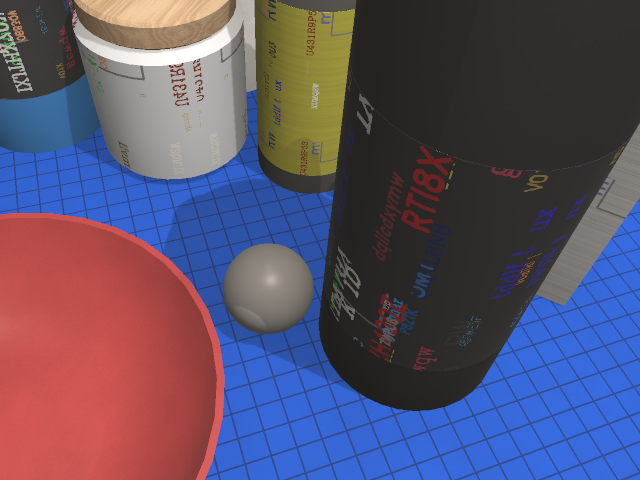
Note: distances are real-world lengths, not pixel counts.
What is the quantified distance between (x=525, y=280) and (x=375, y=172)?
0.217 ft

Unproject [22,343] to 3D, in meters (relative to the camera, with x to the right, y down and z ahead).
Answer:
(-0.137, 0.048, 0.285)

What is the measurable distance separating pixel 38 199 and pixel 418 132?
25.8cm

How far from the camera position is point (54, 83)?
0.337m

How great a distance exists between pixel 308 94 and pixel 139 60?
81 mm

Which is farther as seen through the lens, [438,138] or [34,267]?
[34,267]

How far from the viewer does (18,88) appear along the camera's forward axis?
330 millimetres

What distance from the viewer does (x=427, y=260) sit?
0.195m

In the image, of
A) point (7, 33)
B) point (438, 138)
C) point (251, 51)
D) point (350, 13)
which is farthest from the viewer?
point (251, 51)

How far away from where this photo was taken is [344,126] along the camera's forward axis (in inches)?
7.81

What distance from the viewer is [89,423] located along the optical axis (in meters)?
0.264

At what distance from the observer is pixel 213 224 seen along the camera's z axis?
13.43 inches

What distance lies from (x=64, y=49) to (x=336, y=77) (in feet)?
0.493

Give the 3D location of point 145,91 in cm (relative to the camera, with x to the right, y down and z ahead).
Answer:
(-8.6, -7.3, 30.3)

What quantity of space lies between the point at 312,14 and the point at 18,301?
188mm

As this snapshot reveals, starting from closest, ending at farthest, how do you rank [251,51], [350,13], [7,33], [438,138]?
[438,138] < [350,13] < [7,33] < [251,51]

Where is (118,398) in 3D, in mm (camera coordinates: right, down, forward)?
(-89, 70, 271)

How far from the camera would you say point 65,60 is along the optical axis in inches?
13.16

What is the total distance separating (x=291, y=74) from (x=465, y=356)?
0.154m

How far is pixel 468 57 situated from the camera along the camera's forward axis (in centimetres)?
13.9

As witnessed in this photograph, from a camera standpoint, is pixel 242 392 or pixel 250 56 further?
pixel 250 56

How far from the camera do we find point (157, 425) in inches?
10.12
